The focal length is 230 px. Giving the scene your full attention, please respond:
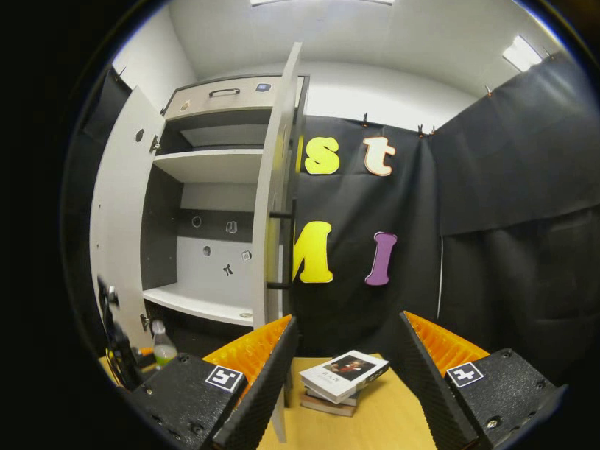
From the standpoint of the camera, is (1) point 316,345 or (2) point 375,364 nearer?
(2) point 375,364

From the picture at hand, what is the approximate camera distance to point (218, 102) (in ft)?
1.89

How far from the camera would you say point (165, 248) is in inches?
31.13

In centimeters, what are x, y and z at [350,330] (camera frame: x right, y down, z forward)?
(22.7, 58.4, 95.9)

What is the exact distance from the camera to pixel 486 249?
664 millimetres

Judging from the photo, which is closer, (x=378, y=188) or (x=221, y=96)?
(x=221, y=96)

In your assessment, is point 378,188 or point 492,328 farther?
point 378,188

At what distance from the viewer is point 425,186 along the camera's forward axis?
103.0 centimetres

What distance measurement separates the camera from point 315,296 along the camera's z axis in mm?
971

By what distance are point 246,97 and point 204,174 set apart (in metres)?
0.33

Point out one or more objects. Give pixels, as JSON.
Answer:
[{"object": "bottle", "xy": [163, 349]}]

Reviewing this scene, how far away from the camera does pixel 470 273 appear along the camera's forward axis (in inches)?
29.04

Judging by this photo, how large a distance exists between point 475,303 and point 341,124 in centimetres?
120.2

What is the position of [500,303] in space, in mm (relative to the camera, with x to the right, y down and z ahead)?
(762, 335, 528)

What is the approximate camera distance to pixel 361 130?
1074mm

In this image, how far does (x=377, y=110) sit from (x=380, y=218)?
2.499 feet

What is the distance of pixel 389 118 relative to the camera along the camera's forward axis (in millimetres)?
1095

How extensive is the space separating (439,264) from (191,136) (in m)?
1.38
